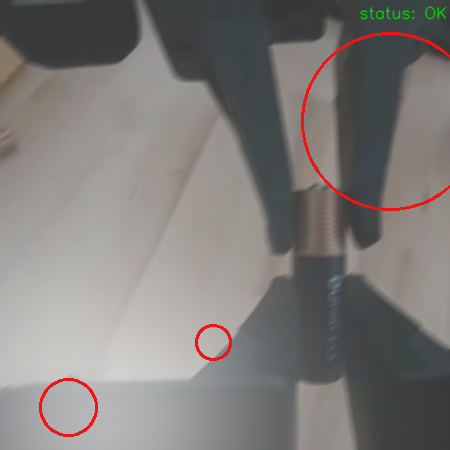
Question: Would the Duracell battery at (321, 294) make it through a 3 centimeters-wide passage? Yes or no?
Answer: Yes.

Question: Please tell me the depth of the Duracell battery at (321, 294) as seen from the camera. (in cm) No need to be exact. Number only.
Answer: 10

